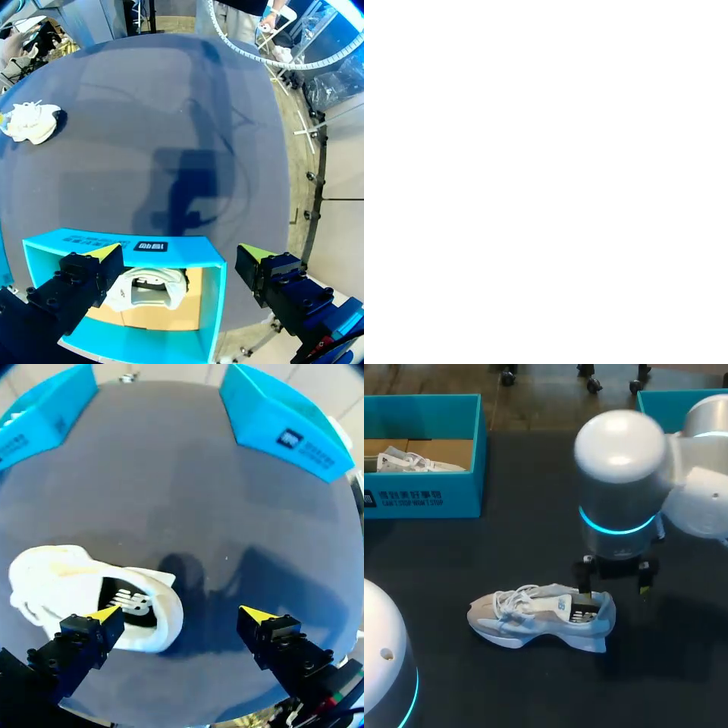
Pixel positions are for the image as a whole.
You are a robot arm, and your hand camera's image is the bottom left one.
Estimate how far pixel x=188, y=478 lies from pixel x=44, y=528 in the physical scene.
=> Straight line: 27.9 centimeters.
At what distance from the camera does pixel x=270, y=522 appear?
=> Close to 26.4 centimeters.
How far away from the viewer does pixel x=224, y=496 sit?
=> Depth: 25.8 centimeters.
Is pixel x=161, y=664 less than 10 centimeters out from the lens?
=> No
